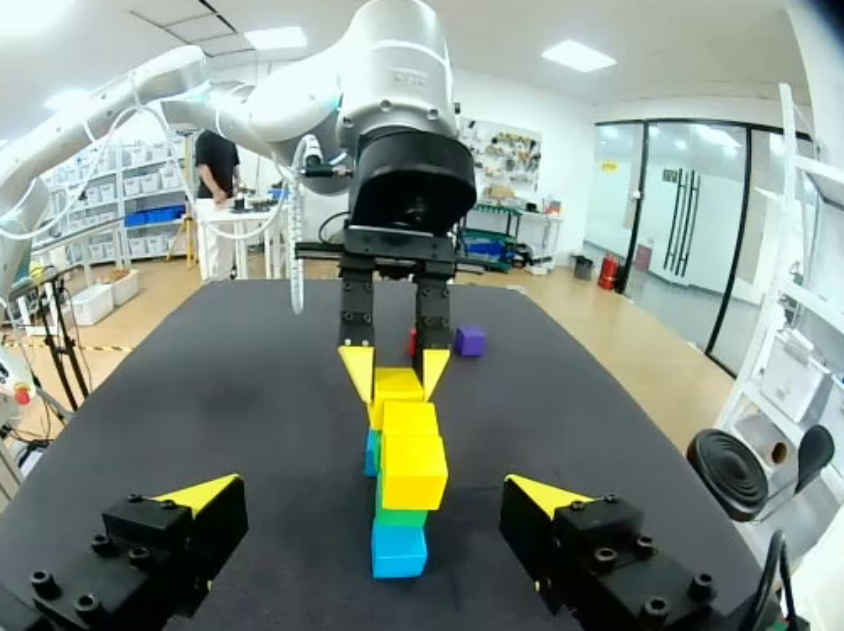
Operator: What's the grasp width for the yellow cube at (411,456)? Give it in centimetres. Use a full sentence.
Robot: The physical width of the yellow cube at (411,456) comes out to 3.2 centimetres.
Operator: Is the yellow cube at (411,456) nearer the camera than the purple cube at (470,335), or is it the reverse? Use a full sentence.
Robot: In this photo, of the yellow cube at (411,456) and the purple cube at (470,335), the one closer to the camera is the yellow cube.
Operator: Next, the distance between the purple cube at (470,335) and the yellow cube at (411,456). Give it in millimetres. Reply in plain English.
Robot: Straight-line distance, the purple cube at (470,335) to the yellow cube at (411,456): 303 millimetres.
